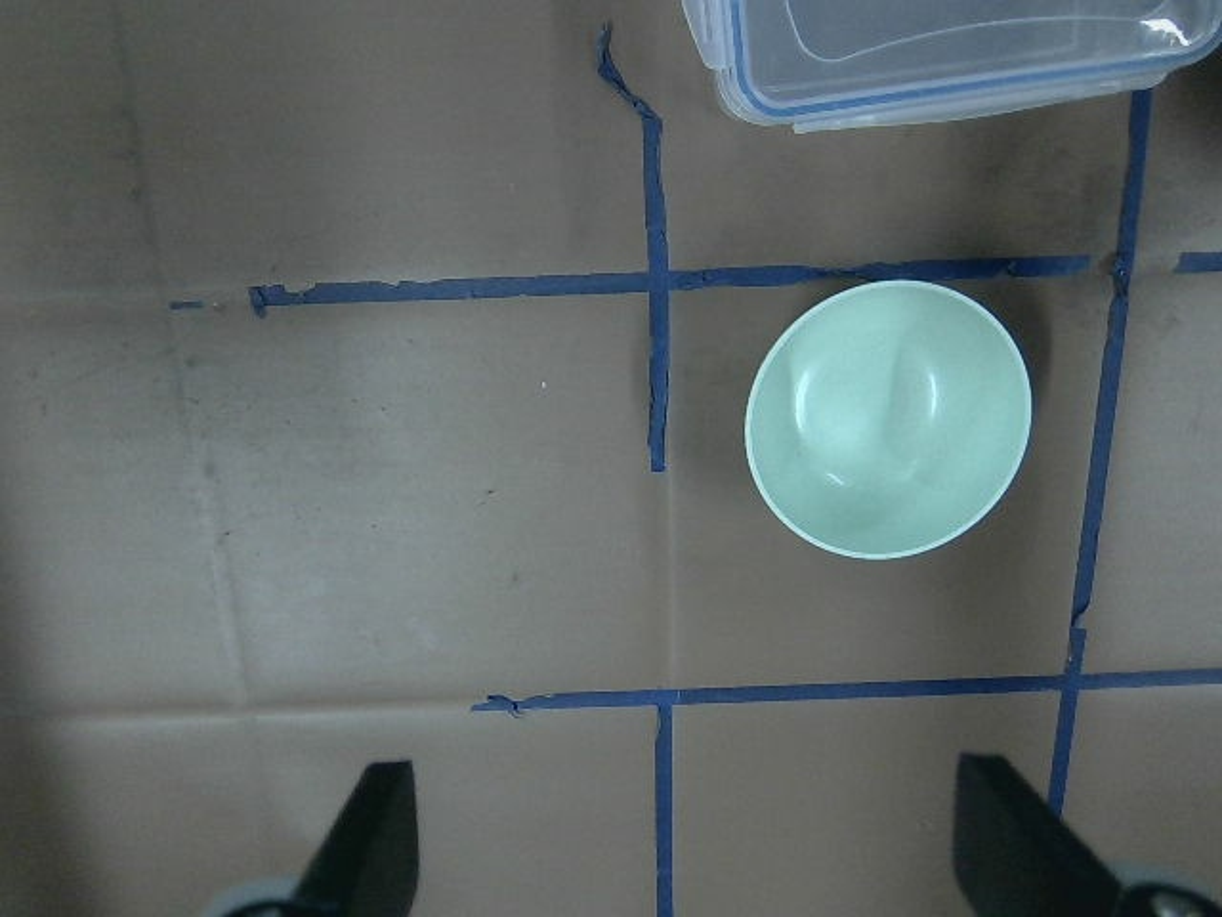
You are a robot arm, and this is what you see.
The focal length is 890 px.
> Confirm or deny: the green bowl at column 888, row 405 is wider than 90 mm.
Yes.
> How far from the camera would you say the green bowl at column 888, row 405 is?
Roughly 458 mm.
